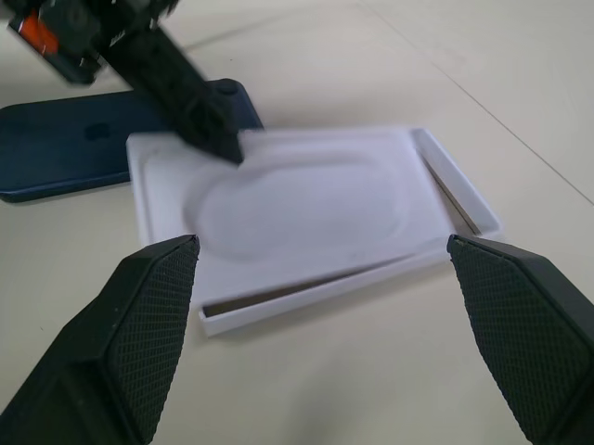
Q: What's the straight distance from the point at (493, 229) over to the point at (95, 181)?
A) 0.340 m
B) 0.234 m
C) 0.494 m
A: B) 0.234 m
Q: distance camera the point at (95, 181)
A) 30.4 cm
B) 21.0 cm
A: B) 21.0 cm
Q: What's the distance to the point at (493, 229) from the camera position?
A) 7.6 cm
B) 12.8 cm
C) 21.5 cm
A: C) 21.5 cm
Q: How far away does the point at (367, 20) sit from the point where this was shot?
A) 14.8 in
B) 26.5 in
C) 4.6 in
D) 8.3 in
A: A) 14.8 in
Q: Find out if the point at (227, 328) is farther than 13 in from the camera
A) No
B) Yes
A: A) No
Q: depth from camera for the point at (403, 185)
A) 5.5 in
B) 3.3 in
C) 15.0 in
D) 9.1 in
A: D) 9.1 in
